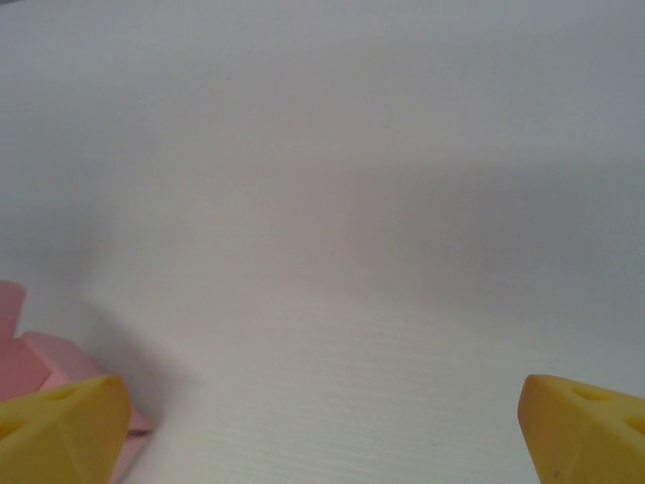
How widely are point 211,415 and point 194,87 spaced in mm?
287

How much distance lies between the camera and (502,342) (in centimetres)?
21.5

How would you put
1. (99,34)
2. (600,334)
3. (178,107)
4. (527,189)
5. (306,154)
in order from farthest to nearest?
(99,34), (178,107), (306,154), (527,189), (600,334)

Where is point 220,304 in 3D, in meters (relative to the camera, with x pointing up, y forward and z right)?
(-0.044, 0.279, -0.074)

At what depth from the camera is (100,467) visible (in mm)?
81

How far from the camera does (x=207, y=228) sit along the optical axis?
306mm

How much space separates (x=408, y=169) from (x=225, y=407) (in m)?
0.198

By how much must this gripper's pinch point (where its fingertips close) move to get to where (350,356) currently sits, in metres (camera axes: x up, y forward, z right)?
(-0.034, 0.145, 0.015)

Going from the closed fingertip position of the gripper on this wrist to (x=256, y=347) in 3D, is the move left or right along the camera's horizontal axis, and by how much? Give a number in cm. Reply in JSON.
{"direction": "left", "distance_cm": 4.6}

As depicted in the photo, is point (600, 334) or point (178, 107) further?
point (178, 107)

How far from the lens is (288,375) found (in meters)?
0.246

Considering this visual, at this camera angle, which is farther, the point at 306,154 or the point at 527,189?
the point at 306,154

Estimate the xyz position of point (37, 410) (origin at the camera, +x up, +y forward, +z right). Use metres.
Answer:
(-0.031, 0.072, -0.053)

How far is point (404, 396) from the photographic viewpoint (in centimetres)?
22.1

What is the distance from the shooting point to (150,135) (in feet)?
1.194

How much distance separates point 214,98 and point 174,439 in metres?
0.277

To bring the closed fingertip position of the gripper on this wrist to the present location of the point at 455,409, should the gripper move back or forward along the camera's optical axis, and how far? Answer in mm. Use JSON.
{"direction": "forward", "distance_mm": 118}

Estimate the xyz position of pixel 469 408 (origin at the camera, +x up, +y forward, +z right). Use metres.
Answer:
(-0.090, 0.209, 0.077)

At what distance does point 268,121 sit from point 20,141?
30.5cm

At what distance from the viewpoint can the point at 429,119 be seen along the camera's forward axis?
0.909 feet

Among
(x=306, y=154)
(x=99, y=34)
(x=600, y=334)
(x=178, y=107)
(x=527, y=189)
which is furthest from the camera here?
(x=99, y=34)

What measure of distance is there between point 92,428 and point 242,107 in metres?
0.304

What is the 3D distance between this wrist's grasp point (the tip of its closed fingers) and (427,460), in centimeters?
14.9

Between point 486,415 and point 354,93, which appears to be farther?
point 354,93

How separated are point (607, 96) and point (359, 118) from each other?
159mm

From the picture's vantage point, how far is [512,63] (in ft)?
0.889

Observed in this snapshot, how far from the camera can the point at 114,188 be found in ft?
1.163
